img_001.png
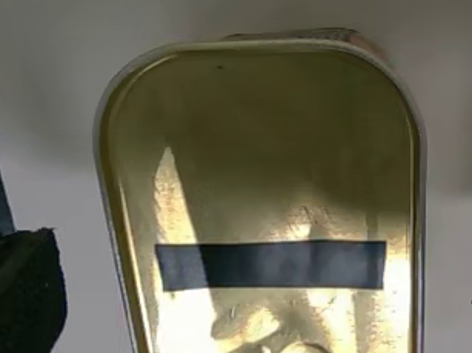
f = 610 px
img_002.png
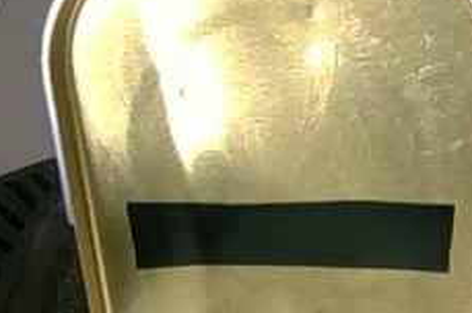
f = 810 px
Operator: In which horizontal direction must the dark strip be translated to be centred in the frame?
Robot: left
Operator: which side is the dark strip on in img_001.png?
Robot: right
